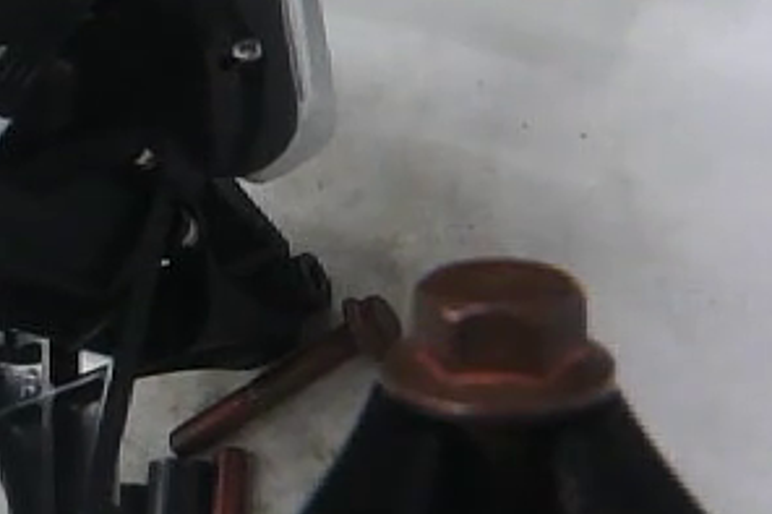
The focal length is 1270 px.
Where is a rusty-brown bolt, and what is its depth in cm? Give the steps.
Pixel: (371, 330)
Endpoints: (196, 455), (393, 308)
Size in pixels = √((393 - 196)² + (455 - 308)²) = 246 px
True size ≈ 7.2 cm
Depth = focal length · true size / size in pixels = 1270 · 7.2 / 246 = 37.2 cm
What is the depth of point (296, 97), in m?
0.247
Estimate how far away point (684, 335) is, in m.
0.346
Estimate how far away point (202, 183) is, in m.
0.322
